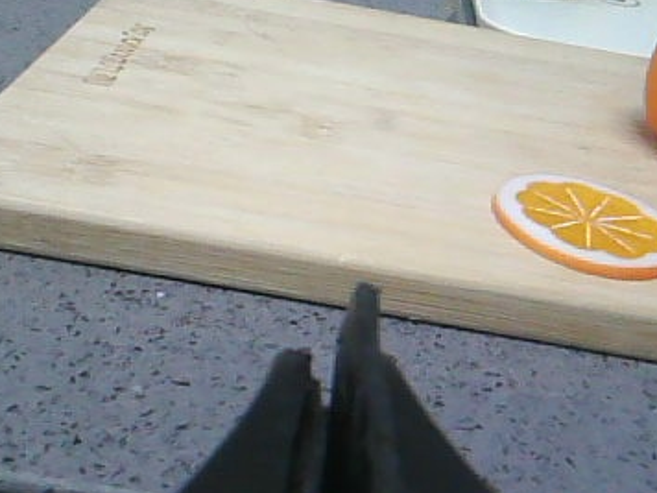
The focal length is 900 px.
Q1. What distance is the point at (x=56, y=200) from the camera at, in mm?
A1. 250mm

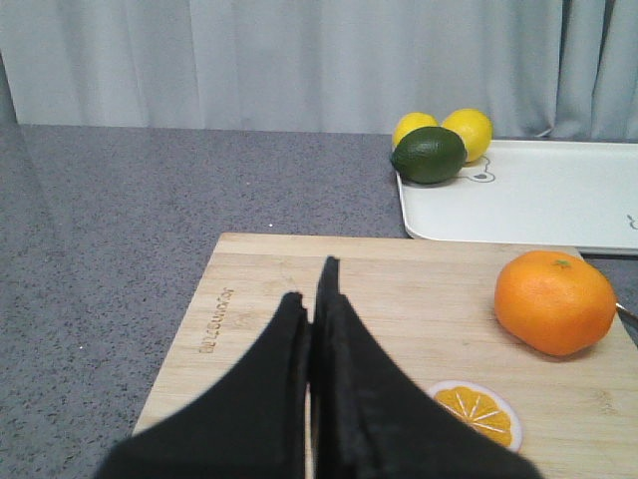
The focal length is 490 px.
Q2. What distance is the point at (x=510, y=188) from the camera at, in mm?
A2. 584mm

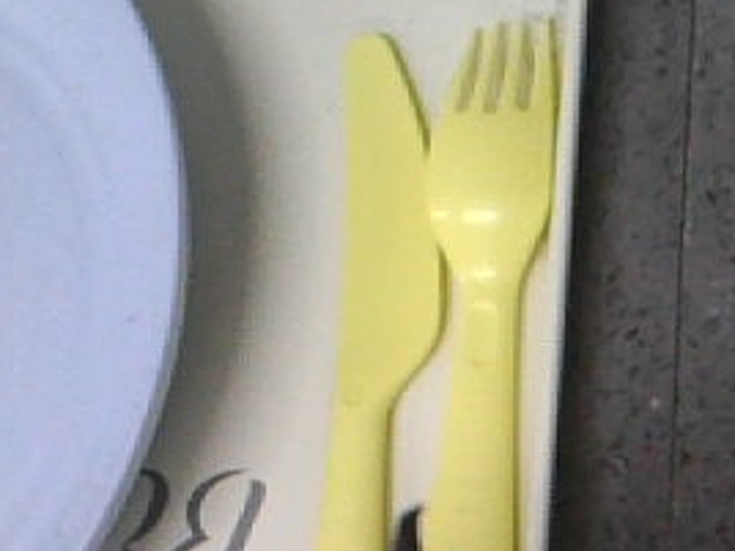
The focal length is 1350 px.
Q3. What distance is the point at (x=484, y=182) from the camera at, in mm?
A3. 262mm

